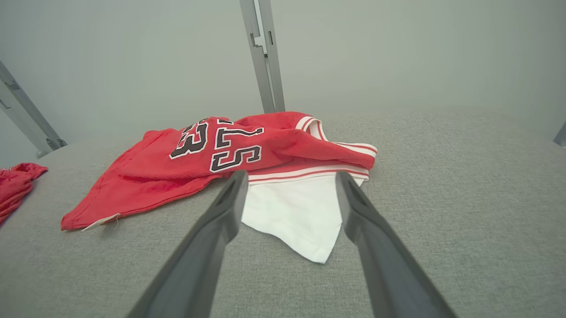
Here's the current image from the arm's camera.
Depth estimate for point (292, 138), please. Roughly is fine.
roughly 27 centimetres

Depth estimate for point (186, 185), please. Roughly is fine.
roughly 29 centimetres

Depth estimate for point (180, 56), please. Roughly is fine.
roughly 68 centimetres

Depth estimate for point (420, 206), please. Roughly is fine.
roughly 23 centimetres

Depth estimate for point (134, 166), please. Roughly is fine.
roughly 33 centimetres

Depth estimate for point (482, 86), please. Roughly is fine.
roughly 64 centimetres

